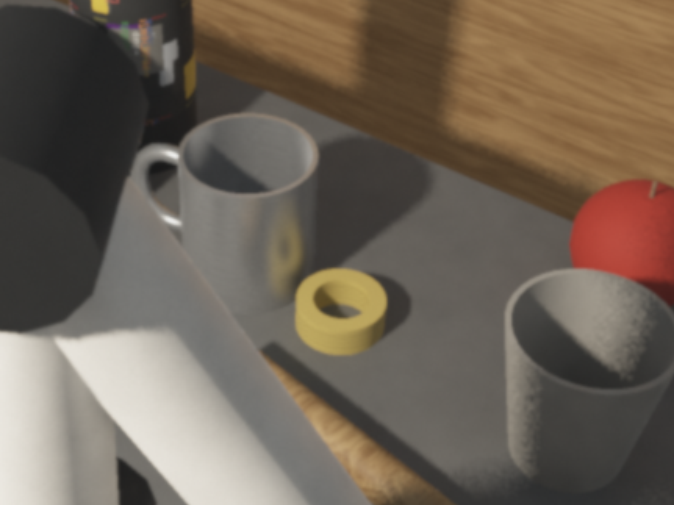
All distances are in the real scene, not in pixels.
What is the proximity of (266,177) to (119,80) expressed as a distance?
447mm

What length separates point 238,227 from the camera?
0.670 m

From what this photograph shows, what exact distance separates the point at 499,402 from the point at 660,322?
105 mm

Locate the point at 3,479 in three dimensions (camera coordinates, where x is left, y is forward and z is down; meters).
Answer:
(0.090, 0.331, 0.061)

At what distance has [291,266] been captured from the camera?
0.702 meters

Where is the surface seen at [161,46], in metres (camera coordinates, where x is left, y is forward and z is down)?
(0.107, 0.749, -0.126)

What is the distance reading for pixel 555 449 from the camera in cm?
60.2

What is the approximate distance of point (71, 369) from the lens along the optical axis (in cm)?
31.0

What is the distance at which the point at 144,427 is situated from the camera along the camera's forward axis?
1.046ft

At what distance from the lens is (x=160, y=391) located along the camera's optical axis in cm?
30.9

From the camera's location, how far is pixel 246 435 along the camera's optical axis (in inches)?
12.84

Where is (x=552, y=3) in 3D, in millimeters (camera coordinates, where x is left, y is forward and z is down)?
(-192, 1107, -222)

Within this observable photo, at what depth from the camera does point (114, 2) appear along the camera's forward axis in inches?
28.40

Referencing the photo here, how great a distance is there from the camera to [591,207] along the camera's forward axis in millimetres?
705

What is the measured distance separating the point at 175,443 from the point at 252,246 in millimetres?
362
